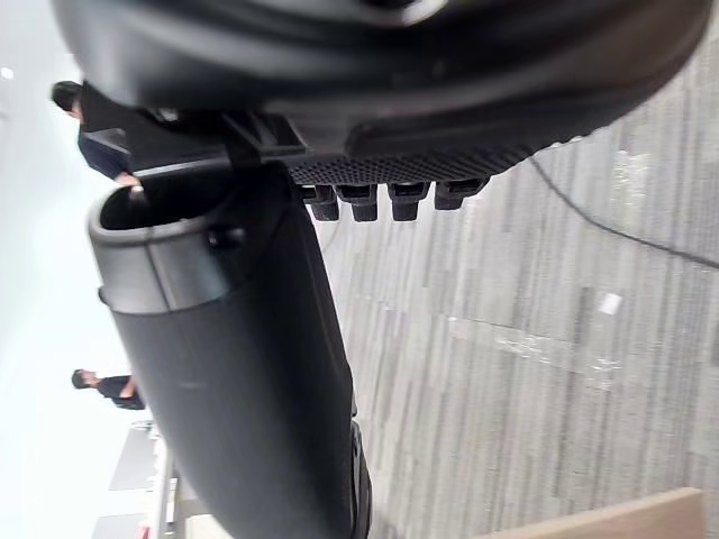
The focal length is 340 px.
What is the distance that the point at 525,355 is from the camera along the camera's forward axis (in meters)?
0.79

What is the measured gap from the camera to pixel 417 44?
0.04 m

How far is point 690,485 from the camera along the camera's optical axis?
499mm

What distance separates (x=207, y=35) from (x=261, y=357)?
1.72 inches

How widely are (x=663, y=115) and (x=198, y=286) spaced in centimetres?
86.5

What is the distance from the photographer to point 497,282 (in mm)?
891

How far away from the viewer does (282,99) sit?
46mm

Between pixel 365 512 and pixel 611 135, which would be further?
pixel 611 135

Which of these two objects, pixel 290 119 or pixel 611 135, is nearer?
pixel 290 119

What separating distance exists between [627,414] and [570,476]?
17.2 centimetres

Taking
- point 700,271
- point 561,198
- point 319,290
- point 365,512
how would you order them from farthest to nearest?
point 561,198
point 700,271
point 365,512
point 319,290

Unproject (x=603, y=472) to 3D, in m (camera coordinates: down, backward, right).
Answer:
(0.360, -0.608, 0.431)

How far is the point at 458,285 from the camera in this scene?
3.317ft

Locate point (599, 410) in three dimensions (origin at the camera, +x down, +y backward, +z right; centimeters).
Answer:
(25.8, -63.5, 43.9)

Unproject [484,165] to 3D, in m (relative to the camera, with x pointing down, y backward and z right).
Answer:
(-0.022, -0.069, 0.024)

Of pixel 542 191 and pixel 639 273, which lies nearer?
pixel 639 273

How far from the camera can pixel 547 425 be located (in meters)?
0.71

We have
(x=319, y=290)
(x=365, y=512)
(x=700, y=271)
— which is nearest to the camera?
(x=319, y=290)

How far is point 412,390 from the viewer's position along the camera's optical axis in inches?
44.27

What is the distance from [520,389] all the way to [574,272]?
0.949ft

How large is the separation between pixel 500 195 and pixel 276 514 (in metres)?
0.98

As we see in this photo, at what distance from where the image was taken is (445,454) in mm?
951

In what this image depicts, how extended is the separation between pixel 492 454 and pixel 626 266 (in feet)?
1.70
